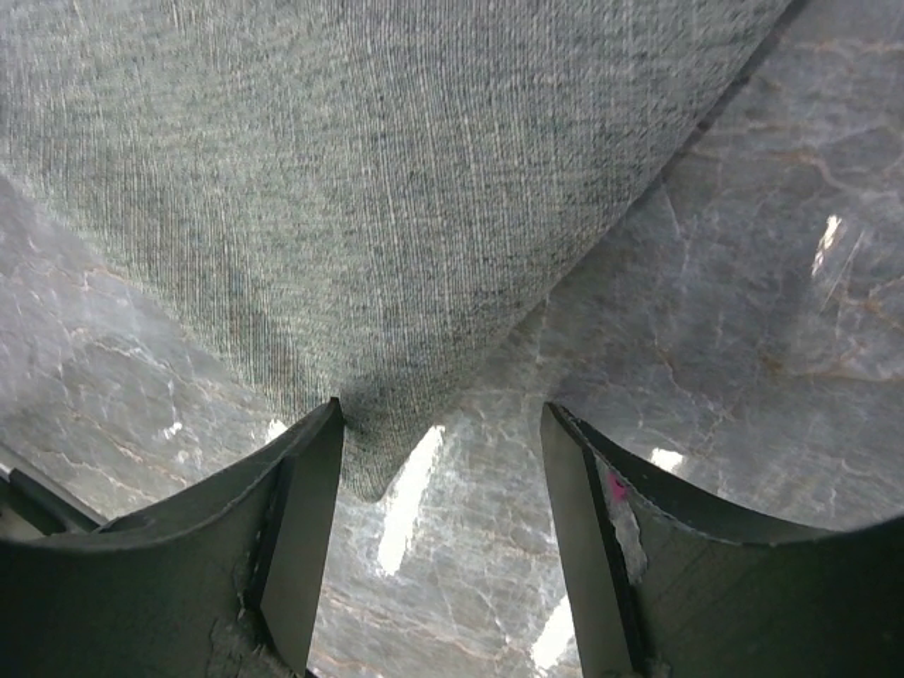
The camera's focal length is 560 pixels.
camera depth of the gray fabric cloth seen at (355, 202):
14 centimetres
